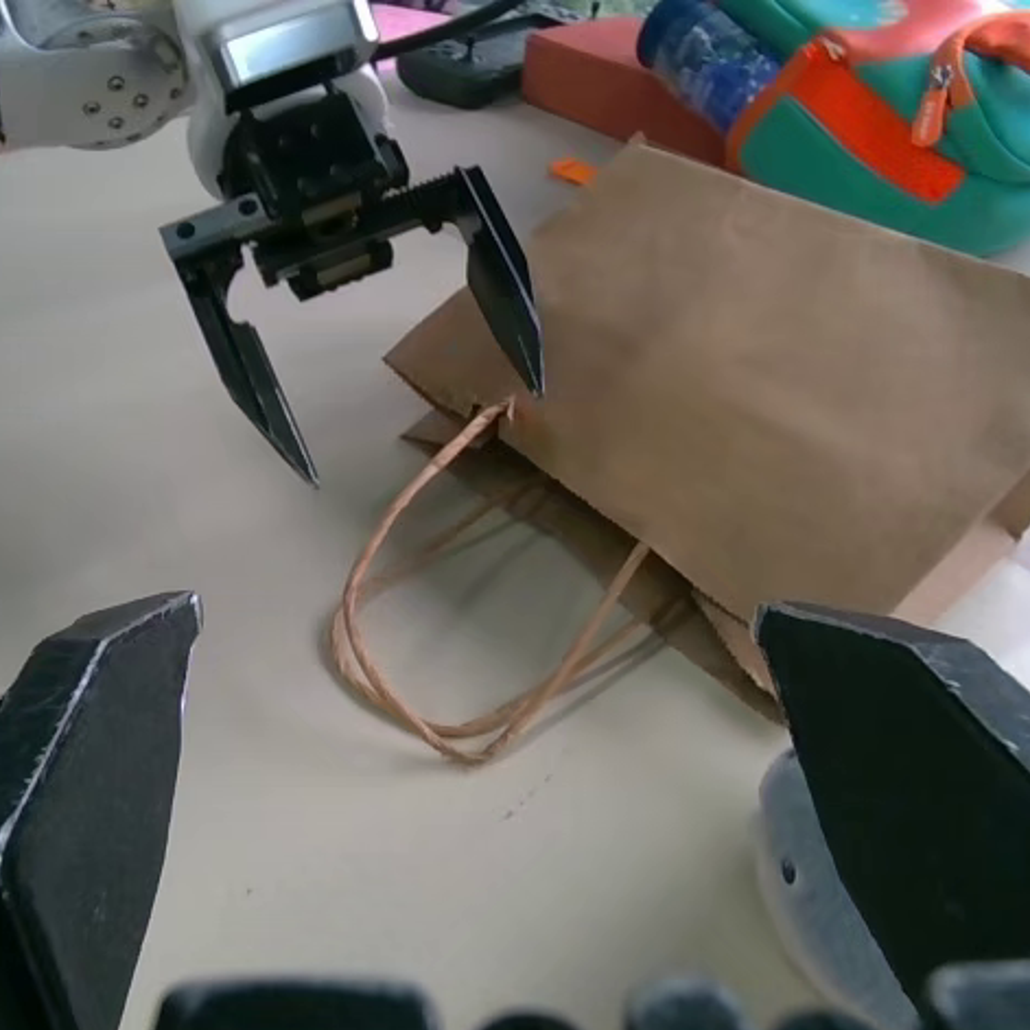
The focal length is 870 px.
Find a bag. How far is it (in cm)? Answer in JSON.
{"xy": [827, 410], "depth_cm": 27.7}
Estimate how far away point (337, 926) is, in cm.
22.0
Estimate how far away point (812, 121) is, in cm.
44.5
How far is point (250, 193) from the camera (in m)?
0.268
